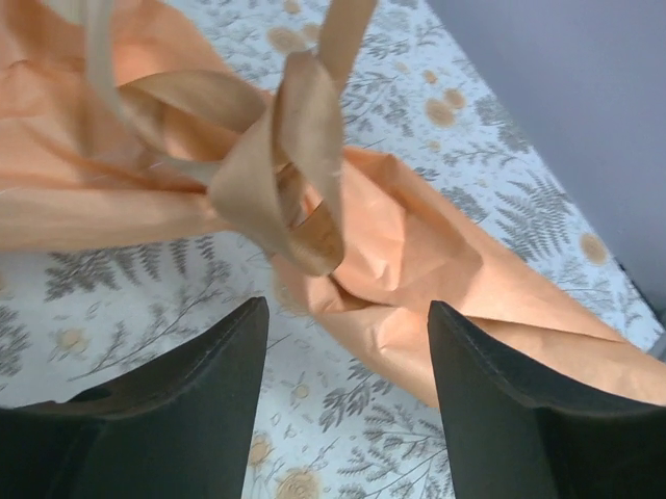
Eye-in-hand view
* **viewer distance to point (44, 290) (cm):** 28
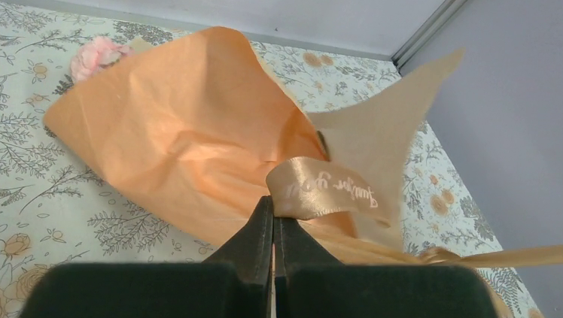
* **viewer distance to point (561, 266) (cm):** 57
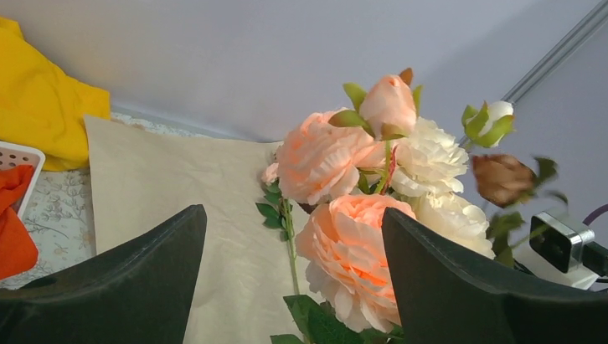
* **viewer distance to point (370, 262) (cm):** 17
